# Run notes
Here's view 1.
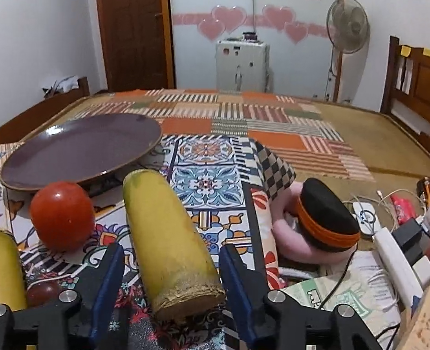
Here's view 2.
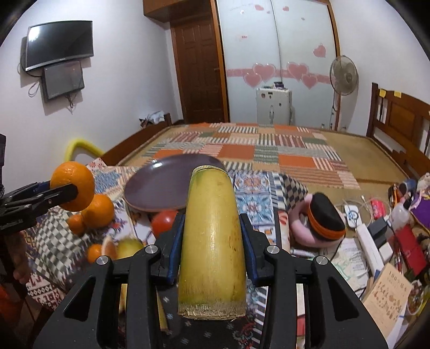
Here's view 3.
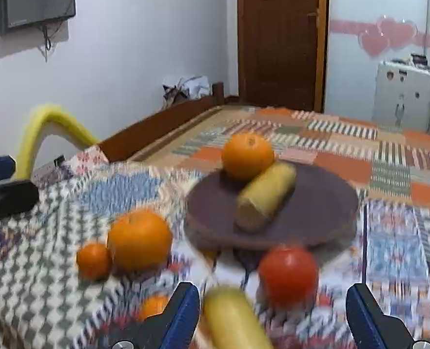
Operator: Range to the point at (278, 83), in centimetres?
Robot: About 277.6 cm
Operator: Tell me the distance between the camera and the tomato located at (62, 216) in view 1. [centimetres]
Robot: About 12.6 cm
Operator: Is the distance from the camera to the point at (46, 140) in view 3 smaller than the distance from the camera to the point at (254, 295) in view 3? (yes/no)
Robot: No
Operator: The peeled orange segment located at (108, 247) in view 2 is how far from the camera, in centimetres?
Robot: About 15.4 cm
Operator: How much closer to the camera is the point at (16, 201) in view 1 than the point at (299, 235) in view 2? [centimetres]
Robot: 16.4 cm
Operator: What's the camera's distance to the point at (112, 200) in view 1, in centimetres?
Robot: About 19.2 cm
